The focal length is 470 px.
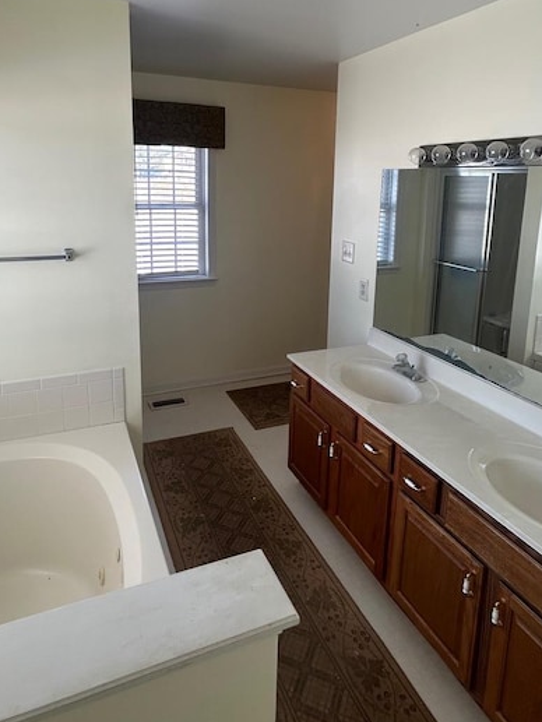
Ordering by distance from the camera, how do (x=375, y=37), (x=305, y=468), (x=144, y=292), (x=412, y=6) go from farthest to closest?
(x=144, y=292), (x=305, y=468), (x=375, y=37), (x=412, y=6)

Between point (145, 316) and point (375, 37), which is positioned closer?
point (375, 37)

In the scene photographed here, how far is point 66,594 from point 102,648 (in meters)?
1.32

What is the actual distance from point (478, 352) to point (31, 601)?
206cm

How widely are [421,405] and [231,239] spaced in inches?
87.9

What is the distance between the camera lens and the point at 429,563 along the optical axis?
1.82 meters

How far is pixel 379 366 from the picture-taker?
246 centimetres

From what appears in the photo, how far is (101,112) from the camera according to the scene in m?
1.88

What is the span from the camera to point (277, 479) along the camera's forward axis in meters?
2.91

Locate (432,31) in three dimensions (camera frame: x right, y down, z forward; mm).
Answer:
(743, -1513, 1927)

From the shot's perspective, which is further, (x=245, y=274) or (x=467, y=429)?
(x=245, y=274)

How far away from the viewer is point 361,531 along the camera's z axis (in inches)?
87.6

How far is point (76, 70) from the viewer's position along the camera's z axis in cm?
179

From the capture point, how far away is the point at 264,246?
152 inches

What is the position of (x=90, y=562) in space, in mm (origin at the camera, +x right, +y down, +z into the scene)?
(-728, 769, 2072)

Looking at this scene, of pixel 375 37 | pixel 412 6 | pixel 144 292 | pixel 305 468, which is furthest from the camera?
pixel 144 292

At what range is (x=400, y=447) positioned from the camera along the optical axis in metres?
1.85

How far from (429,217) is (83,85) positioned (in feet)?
5.55

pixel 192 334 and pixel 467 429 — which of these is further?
pixel 192 334

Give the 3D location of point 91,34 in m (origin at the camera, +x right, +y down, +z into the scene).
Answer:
(-0.76, -1.39, 1.76)

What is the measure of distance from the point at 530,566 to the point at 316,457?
46.8 inches

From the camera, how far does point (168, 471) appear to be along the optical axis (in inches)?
117

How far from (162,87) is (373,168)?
1740 mm
